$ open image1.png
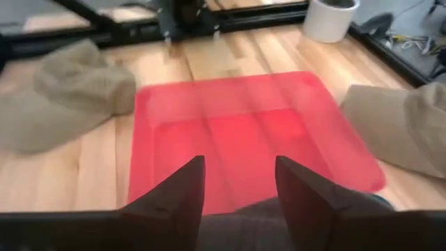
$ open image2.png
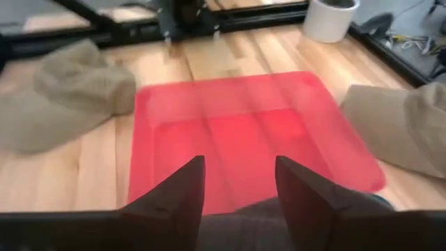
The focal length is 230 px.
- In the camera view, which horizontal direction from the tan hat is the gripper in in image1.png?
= right
